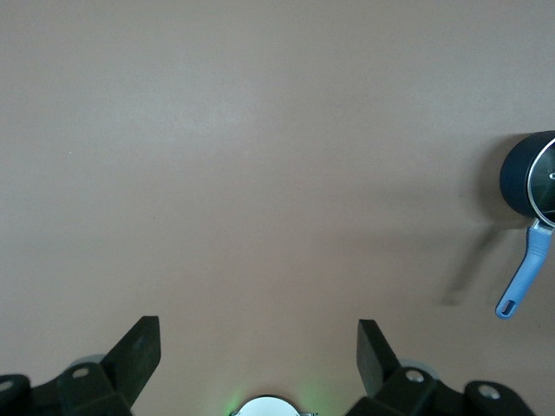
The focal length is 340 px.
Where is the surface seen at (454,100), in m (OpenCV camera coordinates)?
(0.315, -0.202, 0.603)

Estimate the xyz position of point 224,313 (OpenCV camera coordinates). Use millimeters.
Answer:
(-118, 214, 705)

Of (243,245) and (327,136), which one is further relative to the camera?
(243,245)

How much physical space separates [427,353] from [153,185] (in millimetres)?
657

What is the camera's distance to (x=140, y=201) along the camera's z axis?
0.669 metres

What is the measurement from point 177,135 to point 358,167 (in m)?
0.350

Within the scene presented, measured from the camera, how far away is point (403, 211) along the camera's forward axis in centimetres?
64.5

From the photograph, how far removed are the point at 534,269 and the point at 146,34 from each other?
801 mm

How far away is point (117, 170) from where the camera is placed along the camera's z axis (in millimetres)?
660

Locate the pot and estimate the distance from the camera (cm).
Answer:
(529, 176), 53.7 cm

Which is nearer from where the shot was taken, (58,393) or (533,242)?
(58,393)

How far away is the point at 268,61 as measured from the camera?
60.7 cm

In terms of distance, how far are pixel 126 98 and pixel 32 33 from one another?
0.204 meters

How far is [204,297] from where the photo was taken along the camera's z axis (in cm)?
70.1

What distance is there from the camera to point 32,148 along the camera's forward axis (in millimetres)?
660

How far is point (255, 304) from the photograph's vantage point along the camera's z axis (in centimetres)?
69.8

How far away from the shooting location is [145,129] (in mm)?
642

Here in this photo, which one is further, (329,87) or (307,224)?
(307,224)
